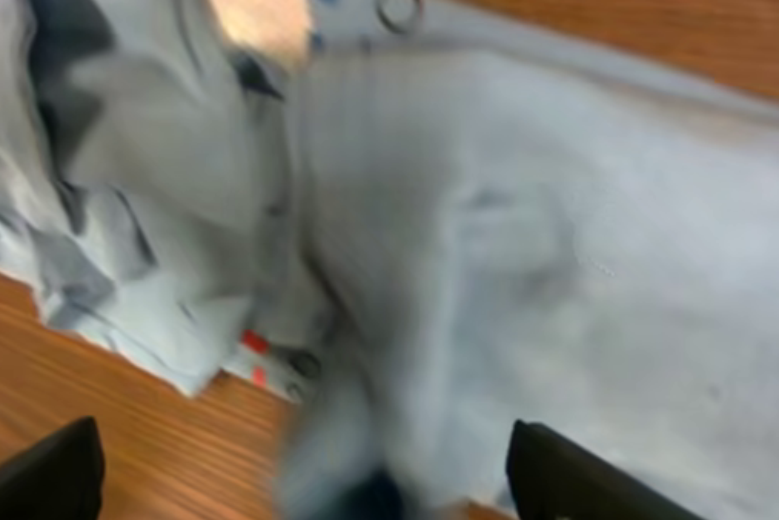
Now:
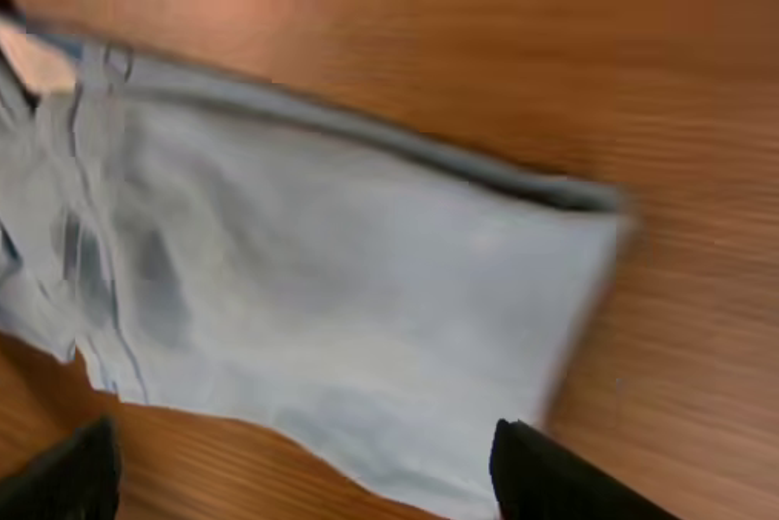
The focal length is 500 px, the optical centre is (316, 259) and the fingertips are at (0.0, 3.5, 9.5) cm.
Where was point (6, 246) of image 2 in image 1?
[139, 246]
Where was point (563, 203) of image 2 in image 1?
out of view
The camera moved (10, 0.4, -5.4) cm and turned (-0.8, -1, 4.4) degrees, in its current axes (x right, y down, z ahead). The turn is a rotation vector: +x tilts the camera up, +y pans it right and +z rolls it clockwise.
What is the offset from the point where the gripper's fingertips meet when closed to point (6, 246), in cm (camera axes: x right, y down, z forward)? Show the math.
In image 1: (139, 246)
Lens distortion: small
Corrected for the turn = (139, 246) rotated by (0.8, 1, -4.4) degrees = (148, 252)
Disparity in x = 148 - 6 = 142 px
Pixels from centre = 148 - 316 = -168 px
Depth = (focal length × move right - pixels from centre × move ahead) / disparity = (500 × 10 - (-168) × (-5.4)) / 142 = (5000 - 907.2) / 142 = 4092.8 / 142 = 28.8 cm
Right of the camera ≈ -18.0 cm
Down from the camera ≈ -0.7 cm
Offset = (right, down, depth) - fingertips = (-18.0, -0.7, 28.8) - (0.0, 3.5, 9.5) = (-18.0, -4.2, 19.3) cm
Between the fingers? no
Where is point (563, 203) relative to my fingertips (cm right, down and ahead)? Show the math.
In image 1: out of view, so can't triangulate
Depth by eye ≈ 17.1 cm
Right of the camera = (x - centre x) × depth / focal length = (563 - 316) × 17.1 / 500 = 8.4 cm
Down from the camera = (y - centre y) × depth / focal length = (203 - 259) × 17.1 / 500 = -1.9 cm
Offset = (right, down, depth) - fingertips = (8.4, -1.9, 17.1) - (0.0, 3.5, 9.5) = (8.4, -5.4, 7.6) cm
Between the fingers? no
